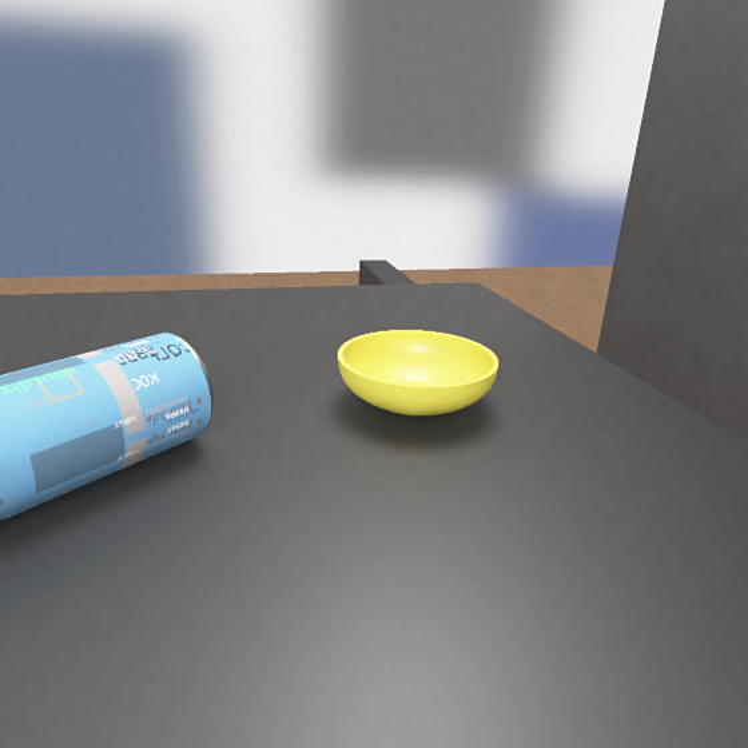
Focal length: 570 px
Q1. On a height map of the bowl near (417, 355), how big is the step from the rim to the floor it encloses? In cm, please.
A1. about 2.6 centimetres

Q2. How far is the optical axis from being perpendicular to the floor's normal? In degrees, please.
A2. about 23 deg

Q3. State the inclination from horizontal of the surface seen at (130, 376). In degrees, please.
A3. about 40 deg

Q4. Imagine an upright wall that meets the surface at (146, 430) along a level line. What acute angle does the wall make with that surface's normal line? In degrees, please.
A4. about 85 deg

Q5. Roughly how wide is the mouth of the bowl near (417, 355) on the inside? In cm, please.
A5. about 8.6 centimetres

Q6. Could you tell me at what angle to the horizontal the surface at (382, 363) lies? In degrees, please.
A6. about 41 deg

